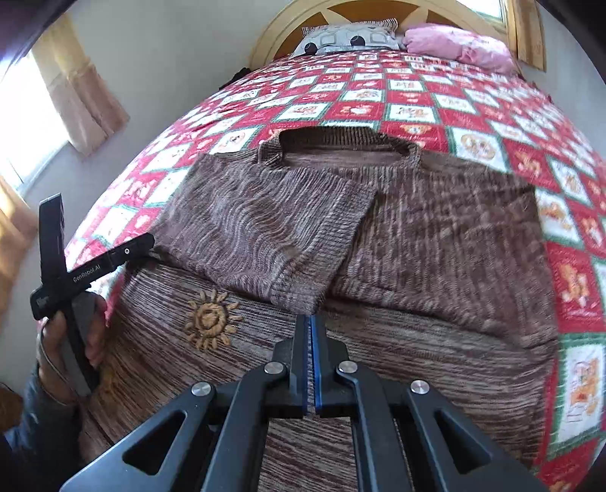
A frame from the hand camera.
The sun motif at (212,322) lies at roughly 169 millimeters from the camera.
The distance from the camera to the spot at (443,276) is 136 millimeters.
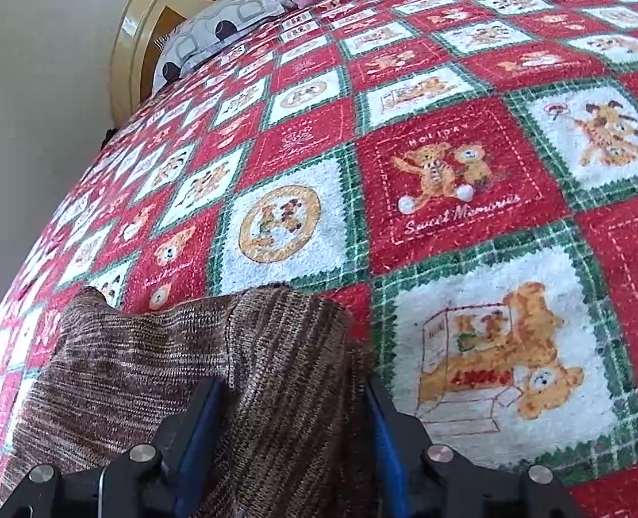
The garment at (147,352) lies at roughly 124 millimeters from the camera.
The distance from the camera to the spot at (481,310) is 113 millimeters.
